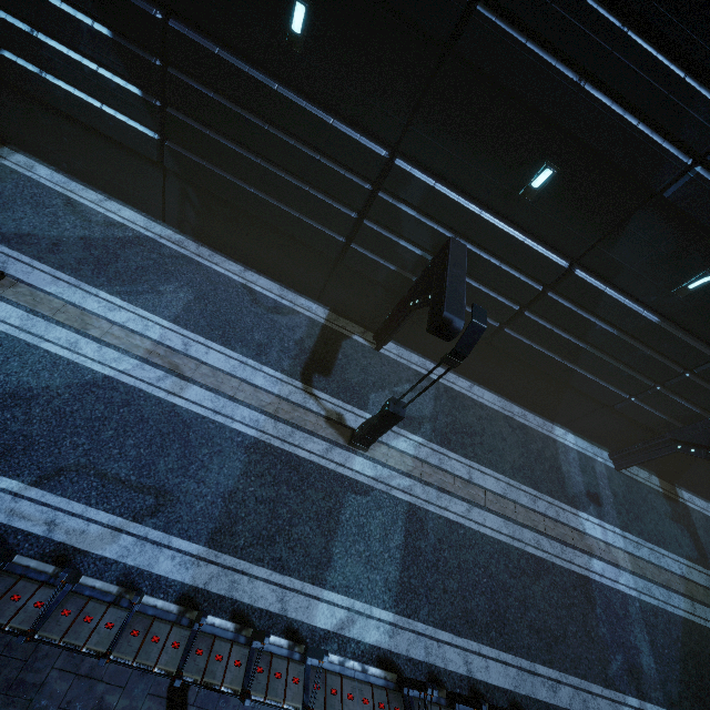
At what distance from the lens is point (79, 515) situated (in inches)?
288

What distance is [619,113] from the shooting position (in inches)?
295

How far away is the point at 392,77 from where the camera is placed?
809cm

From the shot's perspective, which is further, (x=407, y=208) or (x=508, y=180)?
(x=407, y=208)

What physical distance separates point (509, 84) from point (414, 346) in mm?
8605

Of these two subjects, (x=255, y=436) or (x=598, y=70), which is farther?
(x=255, y=436)

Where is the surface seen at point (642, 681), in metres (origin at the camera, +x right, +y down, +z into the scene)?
(8.59, 9.75, 10.59)

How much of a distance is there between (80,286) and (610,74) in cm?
1367

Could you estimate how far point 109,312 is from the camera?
9.95m

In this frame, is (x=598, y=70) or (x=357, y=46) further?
(x=357, y=46)

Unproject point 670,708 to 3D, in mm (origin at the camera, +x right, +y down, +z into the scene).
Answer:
(9328, 10443, 10492)

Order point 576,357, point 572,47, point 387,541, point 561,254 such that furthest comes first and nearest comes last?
point 576,357 → point 561,254 → point 387,541 → point 572,47

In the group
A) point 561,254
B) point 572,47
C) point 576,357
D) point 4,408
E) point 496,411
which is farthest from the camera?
point 496,411

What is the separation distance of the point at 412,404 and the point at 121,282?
10.1 m

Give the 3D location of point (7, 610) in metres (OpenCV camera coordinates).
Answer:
(-5.69, 4.18, 5.80)

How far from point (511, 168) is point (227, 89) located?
7.34 meters

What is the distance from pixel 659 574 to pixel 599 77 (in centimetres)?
1639

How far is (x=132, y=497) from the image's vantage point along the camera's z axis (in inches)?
309

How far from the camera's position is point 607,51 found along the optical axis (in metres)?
6.88

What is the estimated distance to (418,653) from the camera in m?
8.52

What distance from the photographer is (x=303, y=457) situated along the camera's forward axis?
32.8 feet

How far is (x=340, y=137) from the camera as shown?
9.03 metres

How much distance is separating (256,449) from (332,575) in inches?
143
